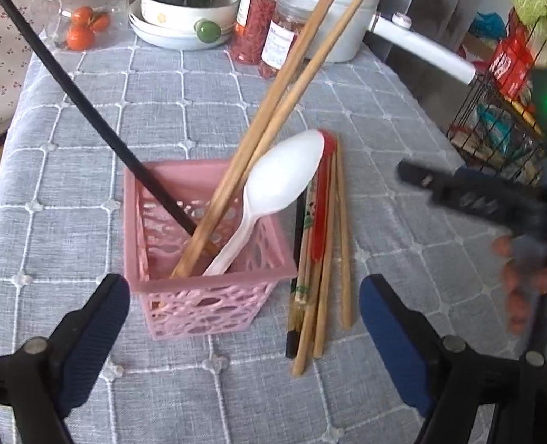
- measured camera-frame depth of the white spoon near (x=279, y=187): 6.1 in.
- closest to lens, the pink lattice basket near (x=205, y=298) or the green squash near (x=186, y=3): The pink lattice basket.
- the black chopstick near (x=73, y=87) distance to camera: 4.4 in.
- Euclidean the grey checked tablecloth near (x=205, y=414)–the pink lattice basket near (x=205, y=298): 3.5 in.
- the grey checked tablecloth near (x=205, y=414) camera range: 7.1 in.
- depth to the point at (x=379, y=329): 3.9 in.
